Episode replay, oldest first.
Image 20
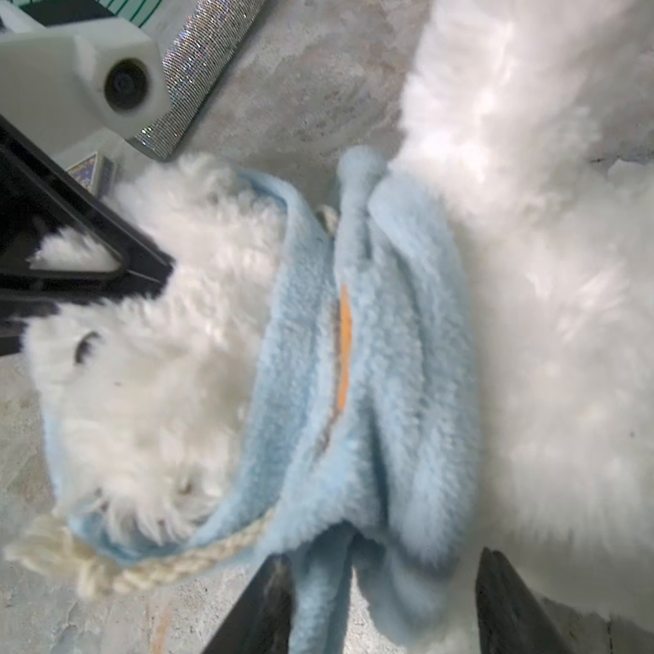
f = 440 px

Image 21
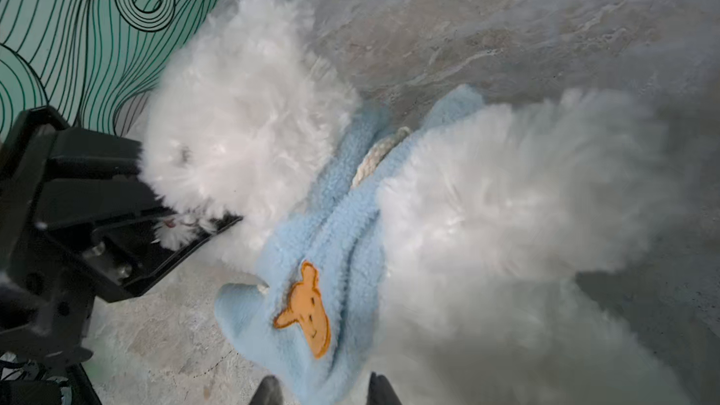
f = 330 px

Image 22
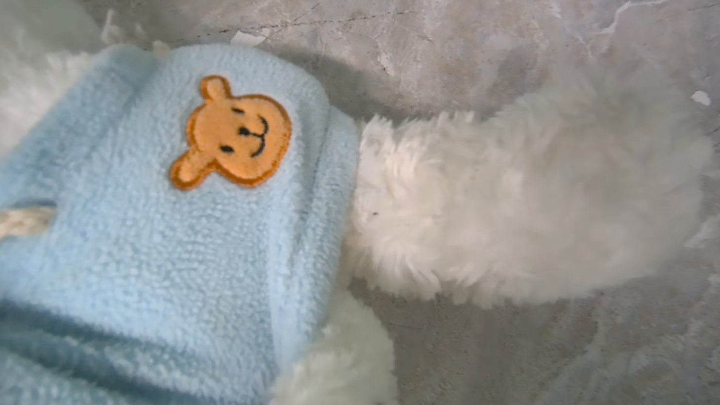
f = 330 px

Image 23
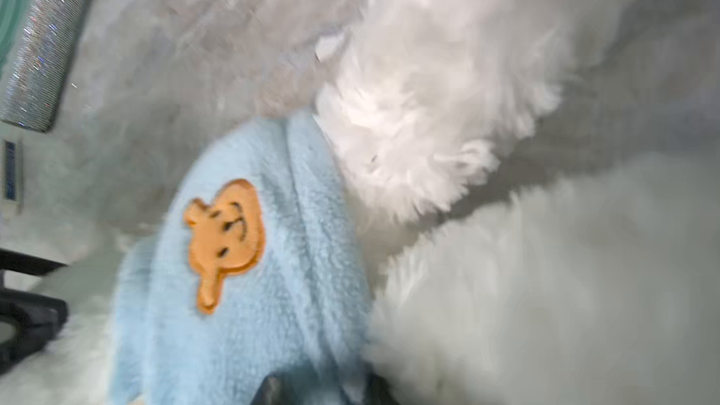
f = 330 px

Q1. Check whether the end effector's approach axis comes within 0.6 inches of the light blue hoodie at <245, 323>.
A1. nope

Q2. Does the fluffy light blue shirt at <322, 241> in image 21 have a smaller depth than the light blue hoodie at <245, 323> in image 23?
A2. nope

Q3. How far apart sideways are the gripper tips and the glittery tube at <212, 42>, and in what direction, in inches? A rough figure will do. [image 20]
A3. left 5 inches

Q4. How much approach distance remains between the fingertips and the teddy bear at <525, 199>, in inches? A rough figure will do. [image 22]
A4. 1 inch

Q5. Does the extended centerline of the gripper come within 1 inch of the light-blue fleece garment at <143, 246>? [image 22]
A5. nope

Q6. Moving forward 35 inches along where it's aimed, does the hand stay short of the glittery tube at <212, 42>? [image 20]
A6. nope

